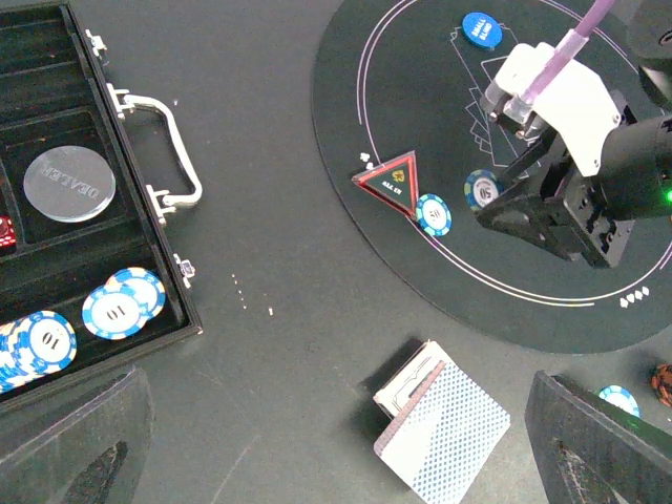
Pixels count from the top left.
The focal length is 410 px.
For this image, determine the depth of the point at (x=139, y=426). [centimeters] 9.1 cm or so.
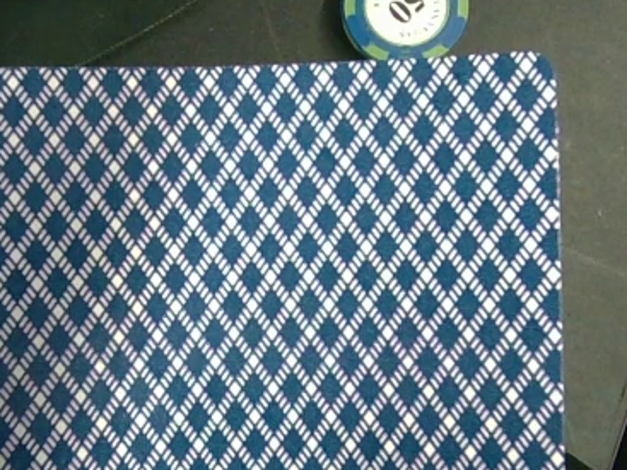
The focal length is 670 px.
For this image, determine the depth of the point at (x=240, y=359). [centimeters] 7.1 cm or so.
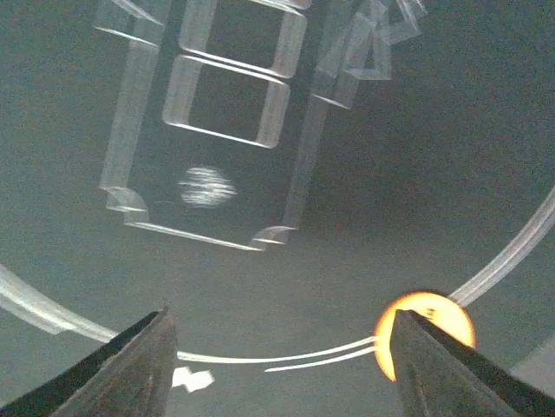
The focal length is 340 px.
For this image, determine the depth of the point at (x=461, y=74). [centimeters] 17.4 cm or so.
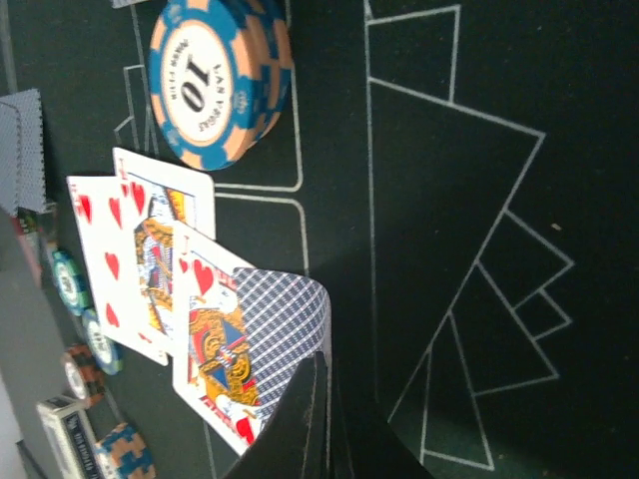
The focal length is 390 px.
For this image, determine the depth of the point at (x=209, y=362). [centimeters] 14.8 cm or so.
